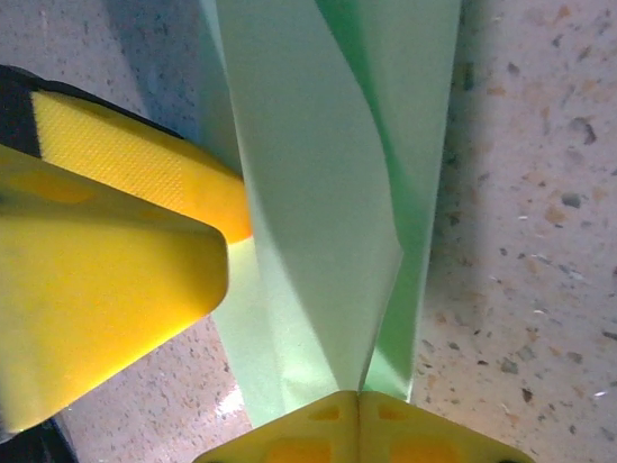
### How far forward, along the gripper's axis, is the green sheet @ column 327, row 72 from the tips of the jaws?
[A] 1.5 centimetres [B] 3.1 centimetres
B

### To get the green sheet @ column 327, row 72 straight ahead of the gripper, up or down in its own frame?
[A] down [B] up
B

